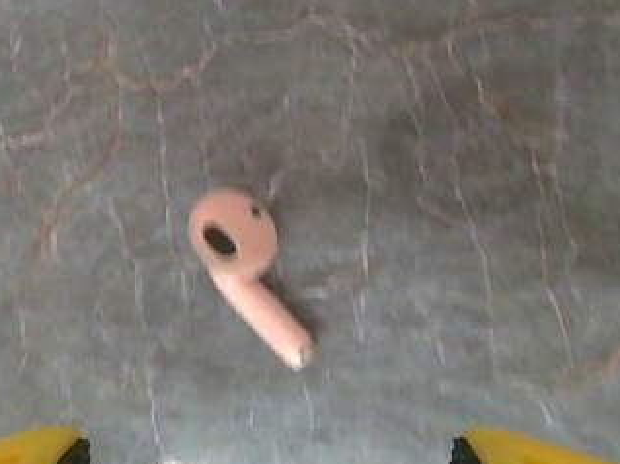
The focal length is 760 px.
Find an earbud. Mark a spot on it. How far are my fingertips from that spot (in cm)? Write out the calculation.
Where the fingertips would meet: at (270, 461), depth ≈ 9.3 cm
Earbud: at (231, 229), depth ≈ 12.0 cm
Forward = object depth - fingertip depth = 12.0 - 9.3 = 2.7 cm
Right of the fingertips ≈ -0.6 cm
Down from the fingertips ≈ -2.7 cm
Straight-line distance = √(forward² + right² + down²) = √(2.7² + (-0.6)² + (-2.7)²) = 3.9 cm
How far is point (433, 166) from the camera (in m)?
0.12
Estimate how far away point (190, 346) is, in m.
0.14
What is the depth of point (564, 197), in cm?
11.9
